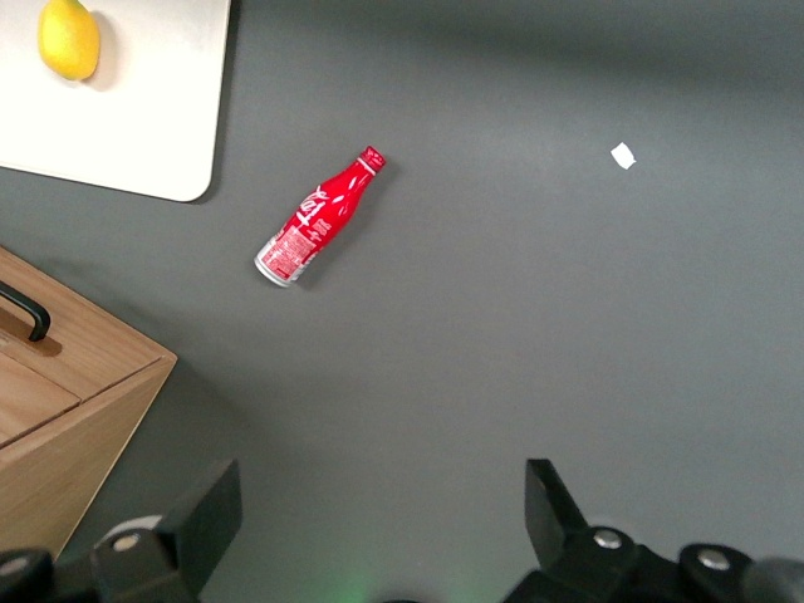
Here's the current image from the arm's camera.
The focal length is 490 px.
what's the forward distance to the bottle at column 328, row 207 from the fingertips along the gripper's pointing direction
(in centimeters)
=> approx. 39.6 cm
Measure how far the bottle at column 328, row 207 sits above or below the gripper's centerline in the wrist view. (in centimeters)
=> 10.7 cm up
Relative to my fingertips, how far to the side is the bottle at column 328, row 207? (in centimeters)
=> 8.0 cm left
